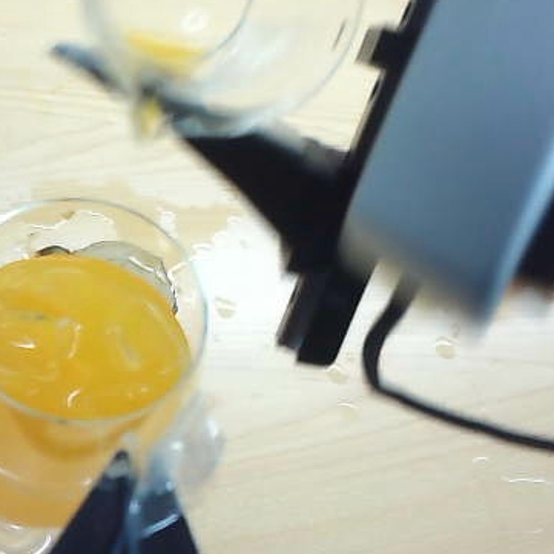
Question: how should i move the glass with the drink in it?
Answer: grip it gently, keep it upright and move it slowly so it doesn't spill.

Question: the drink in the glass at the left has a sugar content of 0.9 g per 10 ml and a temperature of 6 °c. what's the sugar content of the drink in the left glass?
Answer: it's 0.9 g per 10 ml.

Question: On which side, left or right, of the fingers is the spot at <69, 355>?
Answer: Left.

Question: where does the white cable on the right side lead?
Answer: the cable on the right is black, not white, and it runs out of view at the right edge.

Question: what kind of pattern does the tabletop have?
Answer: a light wood grain

